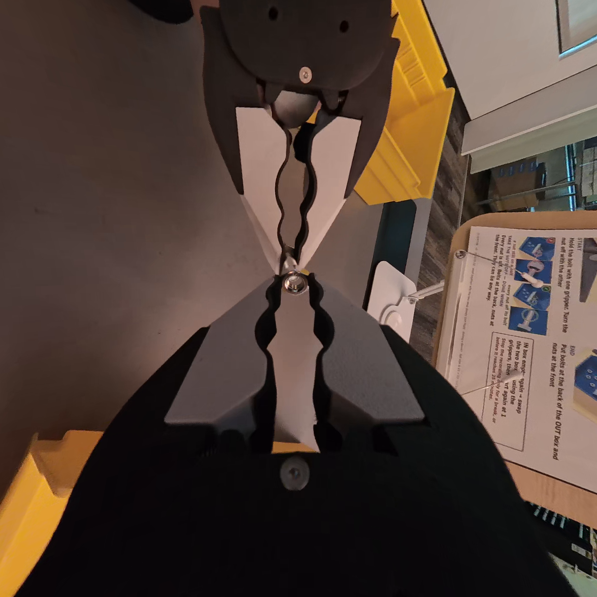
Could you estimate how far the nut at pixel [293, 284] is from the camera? 152 mm
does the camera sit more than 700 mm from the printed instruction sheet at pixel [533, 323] no
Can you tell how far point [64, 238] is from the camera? 191 mm
